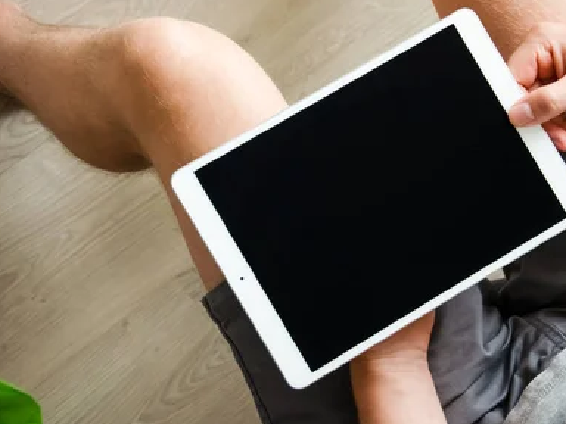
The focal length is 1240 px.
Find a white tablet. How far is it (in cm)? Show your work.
Pixel: (379, 199)
Opposite edges: (232, 284), (521, 93)
Size in the image = √((521 − 232)² + (284 − 93)²) = 346 px
Physical size ≈ 25.4 cm
Depth = focal length × physical size ÷ size in the image = 1240 × 25.4 ÷ 346 = 91.0 cm
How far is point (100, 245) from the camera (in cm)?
126.8
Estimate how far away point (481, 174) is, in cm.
91.4
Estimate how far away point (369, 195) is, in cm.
90.7
